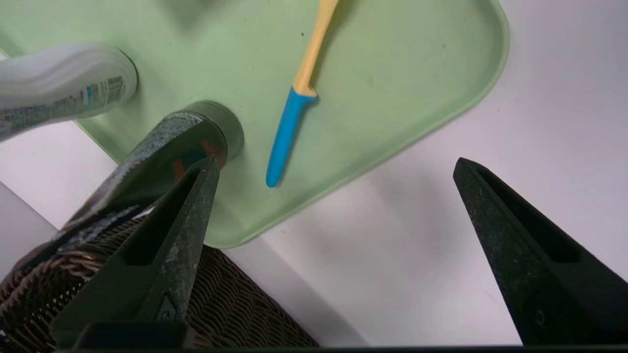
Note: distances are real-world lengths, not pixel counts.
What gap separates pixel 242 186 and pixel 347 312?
0.16 m

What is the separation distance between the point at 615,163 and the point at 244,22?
229 millimetres

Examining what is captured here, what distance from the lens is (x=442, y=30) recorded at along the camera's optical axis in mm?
165

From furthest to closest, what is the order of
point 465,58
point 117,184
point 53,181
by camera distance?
point 53,181
point 465,58
point 117,184

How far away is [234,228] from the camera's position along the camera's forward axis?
0.877 ft

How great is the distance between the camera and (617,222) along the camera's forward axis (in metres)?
0.19

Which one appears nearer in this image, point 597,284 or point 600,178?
point 597,284

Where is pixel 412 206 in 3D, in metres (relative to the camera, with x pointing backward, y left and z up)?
(-0.224, -0.072, -0.023)

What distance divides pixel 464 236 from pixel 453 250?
0.02 metres

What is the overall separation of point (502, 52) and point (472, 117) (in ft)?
0.12

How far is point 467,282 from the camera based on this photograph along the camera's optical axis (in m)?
0.24

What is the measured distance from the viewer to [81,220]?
0.440 ft

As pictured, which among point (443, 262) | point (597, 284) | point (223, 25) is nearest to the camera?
point (597, 284)

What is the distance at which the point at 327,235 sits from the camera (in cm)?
25.6

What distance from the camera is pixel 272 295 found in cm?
31.1

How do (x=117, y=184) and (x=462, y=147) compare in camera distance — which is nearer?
(x=117, y=184)

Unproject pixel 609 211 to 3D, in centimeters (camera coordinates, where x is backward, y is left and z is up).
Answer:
(-19.2, -18.3, -2.3)

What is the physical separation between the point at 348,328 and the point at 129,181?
251 mm

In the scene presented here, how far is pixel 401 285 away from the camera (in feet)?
0.86

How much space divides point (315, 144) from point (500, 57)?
0.380 ft

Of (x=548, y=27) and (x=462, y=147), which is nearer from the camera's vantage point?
(x=548, y=27)

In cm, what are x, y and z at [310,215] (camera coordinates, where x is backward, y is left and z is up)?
(-25.1, 0.1, -3.3)

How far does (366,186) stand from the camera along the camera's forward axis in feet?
0.74
